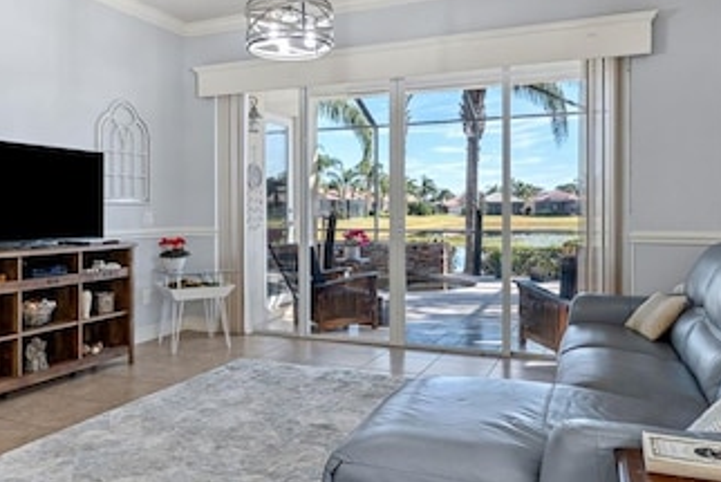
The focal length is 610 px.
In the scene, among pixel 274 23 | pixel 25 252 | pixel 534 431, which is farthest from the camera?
pixel 25 252

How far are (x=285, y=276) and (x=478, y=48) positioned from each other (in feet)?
8.84

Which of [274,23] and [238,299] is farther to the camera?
[238,299]

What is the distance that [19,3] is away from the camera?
4143 mm

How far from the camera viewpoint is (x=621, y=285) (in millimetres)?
4515

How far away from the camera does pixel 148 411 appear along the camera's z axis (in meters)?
3.59

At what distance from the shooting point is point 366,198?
17.7ft

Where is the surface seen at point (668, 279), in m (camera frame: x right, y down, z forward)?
(2.17, 0.25, 4.48)

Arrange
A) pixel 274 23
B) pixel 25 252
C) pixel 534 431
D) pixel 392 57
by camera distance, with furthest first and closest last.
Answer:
pixel 392 57
pixel 25 252
pixel 274 23
pixel 534 431

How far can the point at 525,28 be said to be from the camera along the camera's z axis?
15.2 feet

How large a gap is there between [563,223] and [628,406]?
262 centimetres

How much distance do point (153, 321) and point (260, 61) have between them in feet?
8.35

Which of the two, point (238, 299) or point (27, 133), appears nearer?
point (27, 133)

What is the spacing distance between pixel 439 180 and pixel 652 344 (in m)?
2.23

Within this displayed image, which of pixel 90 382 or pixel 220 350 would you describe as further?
pixel 220 350

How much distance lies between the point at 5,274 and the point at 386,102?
10.4 ft

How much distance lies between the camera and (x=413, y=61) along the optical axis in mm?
4968

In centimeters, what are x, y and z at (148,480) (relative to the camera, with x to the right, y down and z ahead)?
(-92, 103, 271)

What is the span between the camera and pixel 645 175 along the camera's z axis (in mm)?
4455

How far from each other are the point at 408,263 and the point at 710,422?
11.6 ft

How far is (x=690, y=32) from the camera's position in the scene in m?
4.27

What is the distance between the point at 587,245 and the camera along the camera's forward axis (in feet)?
15.2

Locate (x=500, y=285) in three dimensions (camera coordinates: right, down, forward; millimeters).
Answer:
(1106, 336, 4988)
